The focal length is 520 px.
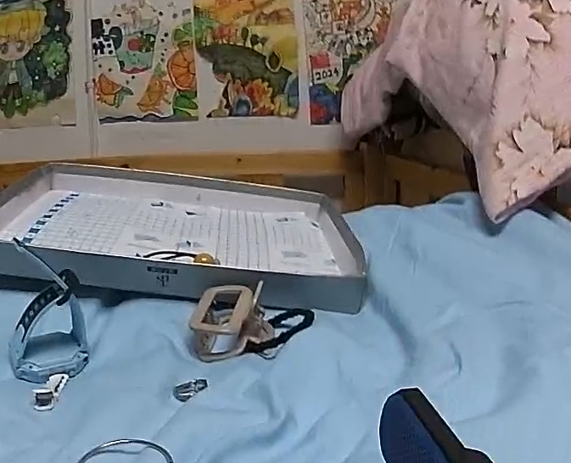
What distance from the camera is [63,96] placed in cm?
123.4

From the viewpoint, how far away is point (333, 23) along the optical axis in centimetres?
126.6

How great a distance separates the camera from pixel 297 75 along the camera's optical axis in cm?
128.5

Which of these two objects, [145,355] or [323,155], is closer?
[145,355]

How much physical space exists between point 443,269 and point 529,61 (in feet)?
0.961

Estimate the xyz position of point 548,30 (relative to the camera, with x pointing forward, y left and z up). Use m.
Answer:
(0.550, -0.335, 0.239)

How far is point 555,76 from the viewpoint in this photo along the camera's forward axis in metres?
0.530

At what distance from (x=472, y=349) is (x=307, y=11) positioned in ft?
3.761

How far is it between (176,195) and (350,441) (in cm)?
44.1

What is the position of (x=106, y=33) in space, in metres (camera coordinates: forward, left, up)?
(1.211, 0.435, 0.512)

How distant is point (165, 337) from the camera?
360 mm

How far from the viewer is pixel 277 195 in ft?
2.096

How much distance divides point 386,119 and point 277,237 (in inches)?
22.48

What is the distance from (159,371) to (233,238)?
23.4 centimetres

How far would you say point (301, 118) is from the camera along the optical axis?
1.311m

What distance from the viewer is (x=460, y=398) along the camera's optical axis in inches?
9.73

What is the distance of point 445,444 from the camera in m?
0.088

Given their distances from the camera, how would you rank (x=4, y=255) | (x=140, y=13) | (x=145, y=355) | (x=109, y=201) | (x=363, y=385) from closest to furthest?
(x=363, y=385) → (x=145, y=355) → (x=4, y=255) → (x=109, y=201) → (x=140, y=13)

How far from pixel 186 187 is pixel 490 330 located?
0.416m

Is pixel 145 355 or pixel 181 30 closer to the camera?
pixel 145 355

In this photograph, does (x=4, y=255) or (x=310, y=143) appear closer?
(x=4, y=255)

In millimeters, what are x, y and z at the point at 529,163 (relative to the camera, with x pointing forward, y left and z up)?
(511, -263, 71)

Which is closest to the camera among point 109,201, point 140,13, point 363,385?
point 363,385
